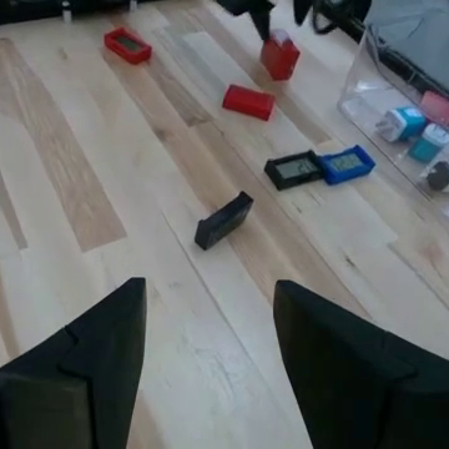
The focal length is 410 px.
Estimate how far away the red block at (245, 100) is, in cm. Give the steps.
Actual size ≈ 6.2 cm
Opposite edges: (226, 94), (272, 108)
Size in the image = √((272 - 226)² + (108 - 94)²) = 48 px
Depth = focal length · actual size / size in the image = 410 · 6.2 / 48 = 53.0 cm
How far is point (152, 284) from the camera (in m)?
0.371
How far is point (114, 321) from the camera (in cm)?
7.8
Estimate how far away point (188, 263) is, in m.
0.388
